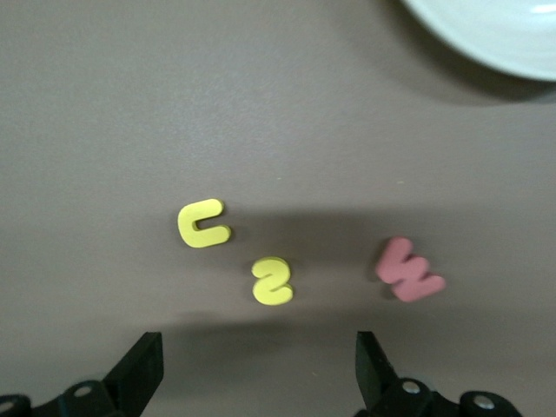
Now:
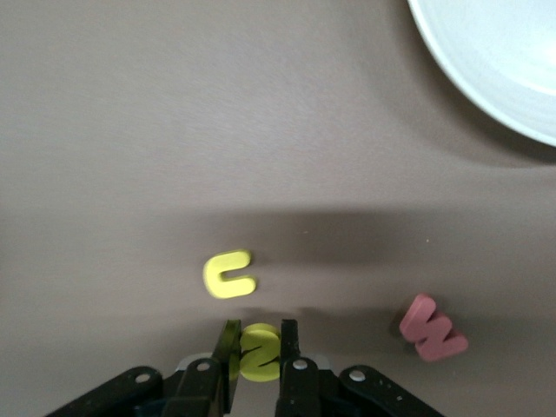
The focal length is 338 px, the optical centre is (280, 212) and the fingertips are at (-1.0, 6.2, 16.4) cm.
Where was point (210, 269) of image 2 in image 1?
[184, 218]
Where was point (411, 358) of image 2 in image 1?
[390, 300]
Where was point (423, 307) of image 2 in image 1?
[399, 248]
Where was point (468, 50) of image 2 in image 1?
out of view
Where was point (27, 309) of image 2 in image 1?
out of view
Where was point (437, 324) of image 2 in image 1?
[413, 264]
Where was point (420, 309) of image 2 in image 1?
[396, 251]
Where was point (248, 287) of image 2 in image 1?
[223, 235]
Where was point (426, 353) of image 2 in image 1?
[404, 294]
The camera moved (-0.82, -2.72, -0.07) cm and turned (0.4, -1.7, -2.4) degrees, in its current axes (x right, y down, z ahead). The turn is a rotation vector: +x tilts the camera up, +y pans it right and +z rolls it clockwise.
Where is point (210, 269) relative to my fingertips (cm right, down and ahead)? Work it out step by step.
Match in image 1: (184, 218)
Lens distortion: small
Without the rotation = (184, 218) rotated by (-0.4, 1.7, 2.4) degrees = (195, 217)
Parallax in y = 217 - 269 = -52 px
Pixels from centre = 217 - 212 = 5 px
Depth = (focal length · move down - pixels from centre · move ahead) / parallax = (338 · (-2.72) - 5 · (-0.07)) / (-52) = (-919.36 - (-0.35)) / (-52) = -919.01 / (-52) = 17.7 cm
Right of the camera = (x - centre x) · depth / focal length = (210 - 280) · 17.7 / 338 = -3.7 cm
Down from the camera = (y - centre y) · depth / focal length = (269 - 212) · 17.7 / 338 = 3.0 cm
Offset = (right, down, depth) - fingertips = (-3.7, 3.0, 17.7) - (-1.0, 6.2, 16.4) = (-2.7, -3.2, 1.3) cm
Between the fingers? no
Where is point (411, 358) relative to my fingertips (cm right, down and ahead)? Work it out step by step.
Match in image 1: (390, 300)
Lens distortion: small
Without the rotation = (390, 300) rotated by (-0.4, 1.7, 2.4) degrees = (398, 308)
Parallax in y = 308 - 358 = -50 px
Pixels from centre = 308 - 212 = 96 px
Depth = (focal length · move down - pixels from centre · move ahead) / parallax = (338 · (-2.72) - 96 · (-0.07)) / (-50) = (-919.36 - (-6.72)) / (-50) = -912.64 / (-50) = 18.3 cm
Right of the camera = (x - centre x) · depth / focal length = (411 - 280) · 18.3 / 338 = 7.1 cm
Down from the camera = (y - centre y) · depth / focal length = (358 - 212) · 18.3 / 338 = 7.9 cm
Offset = (right, down, depth) - fingertips = (7.1, 7.9, 18.3) - (-1.0, 6.2, 16.4) = (8.1, 1.7, 1.9) cm
Between the fingers? no
